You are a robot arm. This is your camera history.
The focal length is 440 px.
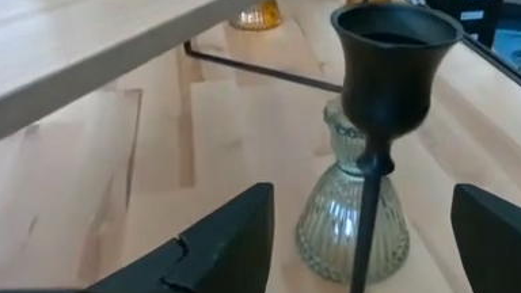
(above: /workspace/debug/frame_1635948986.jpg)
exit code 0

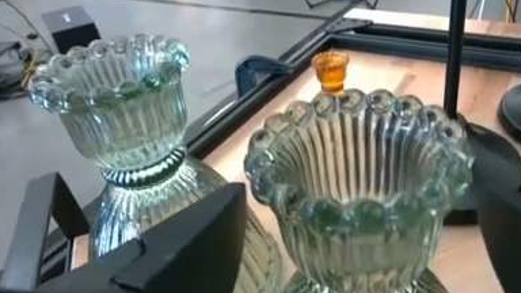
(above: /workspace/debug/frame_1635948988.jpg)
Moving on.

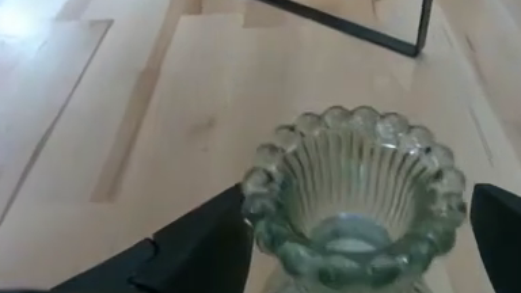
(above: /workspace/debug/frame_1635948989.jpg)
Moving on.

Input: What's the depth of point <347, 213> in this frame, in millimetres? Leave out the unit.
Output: 107
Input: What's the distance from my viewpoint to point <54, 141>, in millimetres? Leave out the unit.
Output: 240
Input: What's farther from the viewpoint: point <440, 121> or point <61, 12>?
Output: point <61, 12>
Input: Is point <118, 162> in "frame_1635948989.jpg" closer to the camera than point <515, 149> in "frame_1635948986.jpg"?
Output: Yes.
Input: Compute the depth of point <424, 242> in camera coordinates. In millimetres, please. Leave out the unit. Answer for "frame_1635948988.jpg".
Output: 87
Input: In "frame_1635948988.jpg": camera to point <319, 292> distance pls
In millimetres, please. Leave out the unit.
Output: 102
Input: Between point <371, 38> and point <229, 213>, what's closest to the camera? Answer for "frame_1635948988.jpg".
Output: point <229, 213>
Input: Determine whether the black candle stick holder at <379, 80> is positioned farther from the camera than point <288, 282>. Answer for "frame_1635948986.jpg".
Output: No.
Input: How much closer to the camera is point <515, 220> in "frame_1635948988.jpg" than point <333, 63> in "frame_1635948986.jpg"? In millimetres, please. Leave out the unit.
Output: 389
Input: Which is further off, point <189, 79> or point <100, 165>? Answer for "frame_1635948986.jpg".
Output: point <189, 79>
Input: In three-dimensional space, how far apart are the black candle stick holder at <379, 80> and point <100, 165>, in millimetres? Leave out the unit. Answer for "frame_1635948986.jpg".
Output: 283
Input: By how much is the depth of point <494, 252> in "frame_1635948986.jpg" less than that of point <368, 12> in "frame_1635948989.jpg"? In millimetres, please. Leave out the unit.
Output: 234
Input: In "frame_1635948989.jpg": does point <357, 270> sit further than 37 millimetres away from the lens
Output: Yes.
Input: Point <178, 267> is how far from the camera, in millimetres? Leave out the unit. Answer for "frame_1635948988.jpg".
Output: 72
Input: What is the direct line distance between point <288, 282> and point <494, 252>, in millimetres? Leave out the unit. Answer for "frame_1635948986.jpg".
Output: 174
